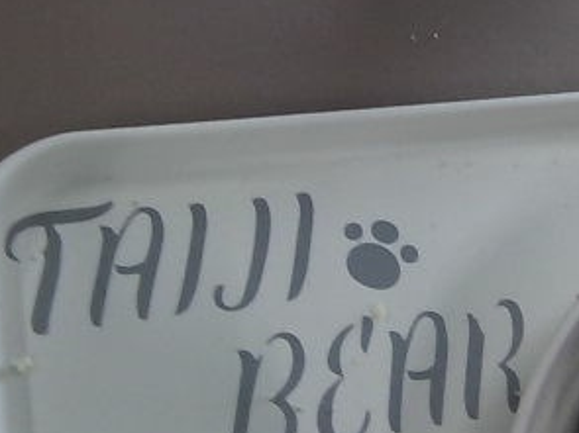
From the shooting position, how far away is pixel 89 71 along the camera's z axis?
0.255 metres

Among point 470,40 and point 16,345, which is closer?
point 16,345

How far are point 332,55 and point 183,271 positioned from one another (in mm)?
80

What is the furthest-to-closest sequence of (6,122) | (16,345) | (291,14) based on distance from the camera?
(291,14)
(6,122)
(16,345)

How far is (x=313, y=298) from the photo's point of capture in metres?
0.242

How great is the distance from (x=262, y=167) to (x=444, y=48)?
71 mm

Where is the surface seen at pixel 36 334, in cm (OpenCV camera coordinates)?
(-6.2, 2.9, 22.8)

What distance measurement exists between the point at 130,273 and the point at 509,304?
0.102 meters

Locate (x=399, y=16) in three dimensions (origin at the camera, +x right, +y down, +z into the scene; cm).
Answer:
(3.4, -6.2, 27.7)

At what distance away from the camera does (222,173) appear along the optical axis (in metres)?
0.249

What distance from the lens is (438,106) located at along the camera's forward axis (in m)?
0.259

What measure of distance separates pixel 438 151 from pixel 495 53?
0.134ft

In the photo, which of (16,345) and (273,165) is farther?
(273,165)

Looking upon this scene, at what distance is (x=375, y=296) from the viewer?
0.245 m

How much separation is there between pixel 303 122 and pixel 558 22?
96 mm

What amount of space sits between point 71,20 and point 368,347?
0.123 metres

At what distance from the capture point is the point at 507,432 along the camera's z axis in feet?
0.784

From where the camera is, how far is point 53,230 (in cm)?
23.7

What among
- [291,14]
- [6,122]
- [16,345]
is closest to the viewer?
[16,345]

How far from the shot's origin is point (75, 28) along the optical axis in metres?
0.259

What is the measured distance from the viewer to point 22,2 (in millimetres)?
259

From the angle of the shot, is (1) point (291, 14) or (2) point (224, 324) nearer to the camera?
(2) point (224, 324)

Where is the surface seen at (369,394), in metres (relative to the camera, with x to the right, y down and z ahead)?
(0.021, 0.046, 0.236)
